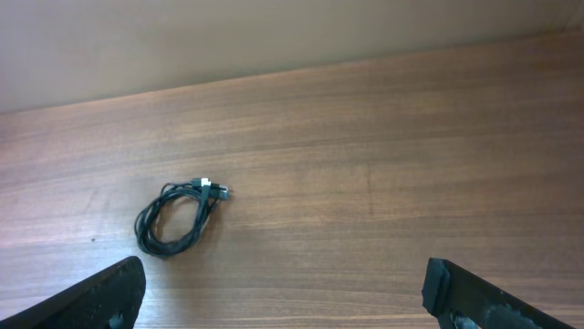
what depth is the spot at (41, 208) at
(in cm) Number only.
52.9
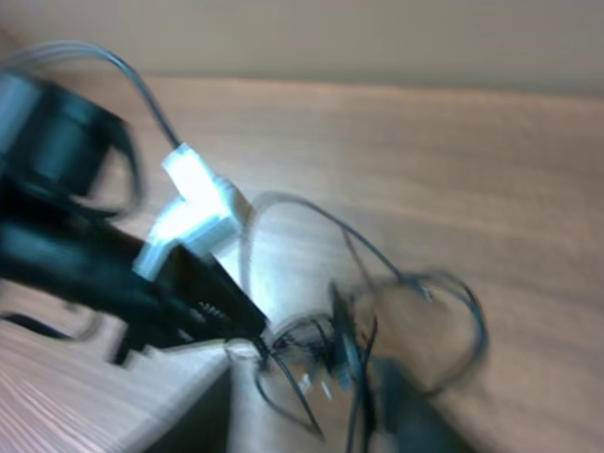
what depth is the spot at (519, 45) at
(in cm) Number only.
41.9
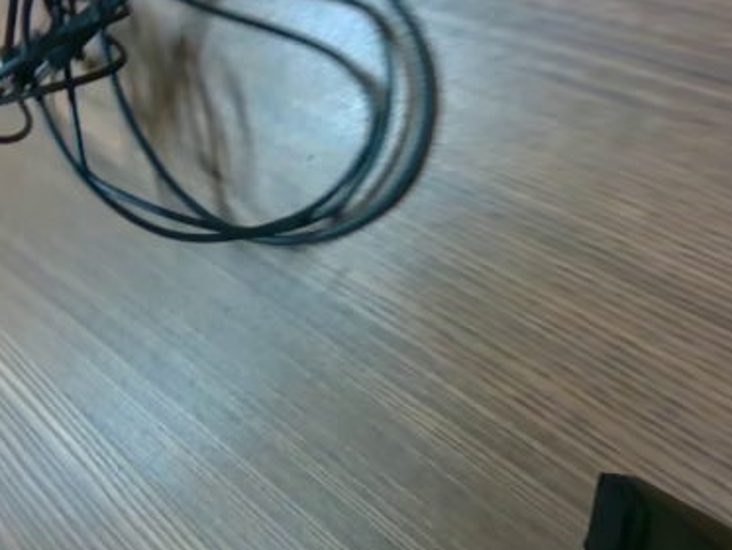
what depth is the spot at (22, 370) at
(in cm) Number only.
32.9
